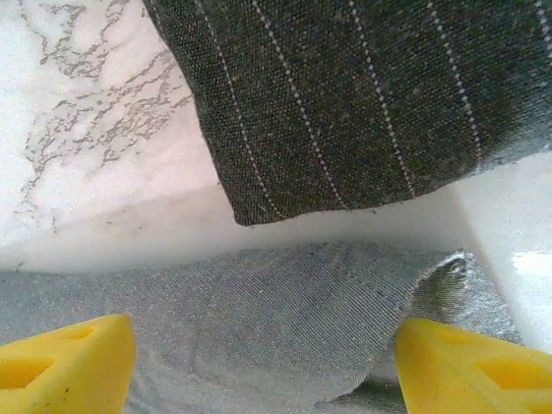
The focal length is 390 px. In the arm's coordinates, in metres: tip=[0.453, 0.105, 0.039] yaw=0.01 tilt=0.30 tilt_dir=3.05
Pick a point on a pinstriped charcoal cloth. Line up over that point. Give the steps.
Pinstriped charcoal cloth: at (361, 76)
Going straight down, the gripper lands at: (270, 324)
Error right in the image ≈ 0.017 m
Error up in the image ≈ 0.063 m
Image right, in the arm's axes = (cos(yaw), sin(yaw)) = (cos(0.01), sin(0.01)) = (1.000, 0.010)
Image up, in the arm's axes = (-sin(yaw), cos(yaw)) = (-0.010, 1.000)
Move = error right · image right + error up · image up = 0.017 · (1.000, 0.010) + 0.063 · (-0.010, 1.000) = (0.016, 0.063) m
Target = tip + move = (0.453, 0.105) + (0.016, 0.063) = (0.469, 0.168) m
Distance to move = √(0.016² + 0.063²) = 0.065 m
Lined up to begin with (within 0.02 m)? 0.065 ≥ 0.02, so no
